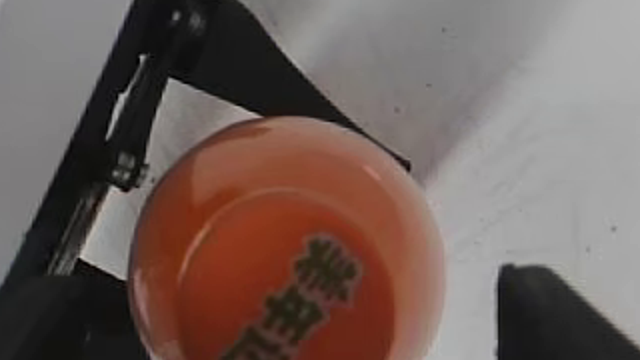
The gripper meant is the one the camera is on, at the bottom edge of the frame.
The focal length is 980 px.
the cap seen at (289, 301) distance from fingertips (centimeters)	2.1
